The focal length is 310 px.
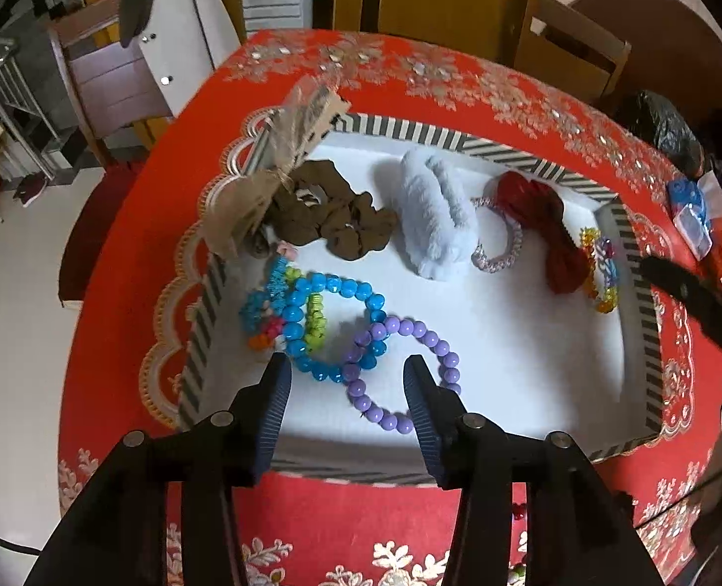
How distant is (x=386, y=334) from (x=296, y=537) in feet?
0.435

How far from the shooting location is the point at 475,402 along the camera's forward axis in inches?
6.61

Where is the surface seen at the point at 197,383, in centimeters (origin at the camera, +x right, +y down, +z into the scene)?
(-8.2, 4.6, 13.4)

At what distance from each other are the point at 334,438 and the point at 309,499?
0.133ft

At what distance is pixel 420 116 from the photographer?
260mm

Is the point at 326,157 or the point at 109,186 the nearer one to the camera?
the point at 326,157

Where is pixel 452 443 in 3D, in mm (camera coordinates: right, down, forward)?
(25, 41, 74)

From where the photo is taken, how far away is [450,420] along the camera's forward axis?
0.082 m

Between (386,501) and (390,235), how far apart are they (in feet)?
0.519

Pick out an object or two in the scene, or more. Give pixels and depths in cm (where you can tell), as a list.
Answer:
- brown scrunchie (335,214): 17.6 cm
- pale blue fluffy scrunchie (437,219): 15.5 cm
- purple bead bracelet (399,368)
- burlap bow (270,174): 15.5 cm
- striped-rim tray (640,308)
- red bow (543,224): 20.8 cm

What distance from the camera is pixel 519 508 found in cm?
14.3

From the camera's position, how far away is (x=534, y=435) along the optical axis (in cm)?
16.3

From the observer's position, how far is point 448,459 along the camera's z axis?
70 millimetres

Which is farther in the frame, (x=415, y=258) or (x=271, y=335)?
(x=415, y=258)

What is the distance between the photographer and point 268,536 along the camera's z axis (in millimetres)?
128

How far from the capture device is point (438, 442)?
0.076 metres

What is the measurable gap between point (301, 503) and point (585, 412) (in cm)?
20.5

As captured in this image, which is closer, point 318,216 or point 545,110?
point 318,216
